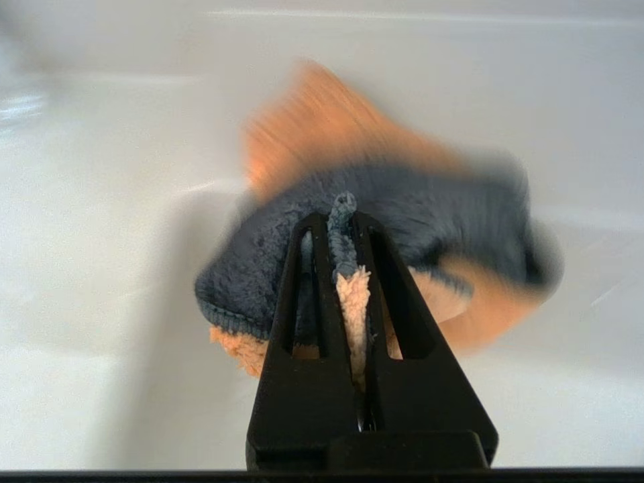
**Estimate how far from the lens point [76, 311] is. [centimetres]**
Its depth is about 26.3 centimetres.

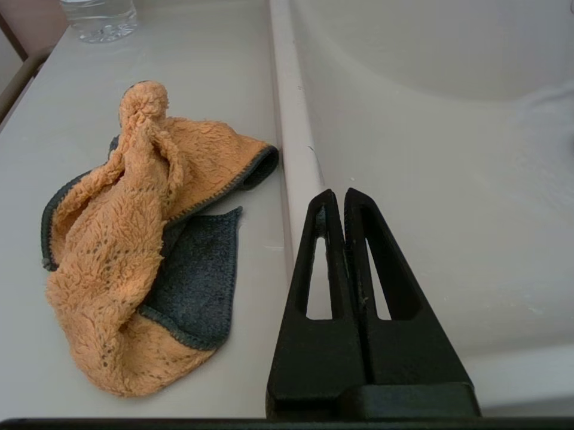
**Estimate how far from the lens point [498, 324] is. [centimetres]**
Its depth is about 22.4 centimetres.

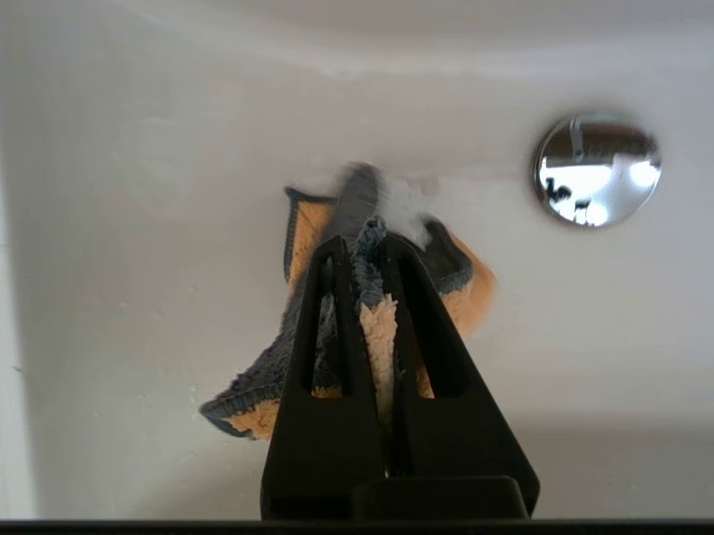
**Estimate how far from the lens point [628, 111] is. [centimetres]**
Its depth is about 29.5 centimetres.

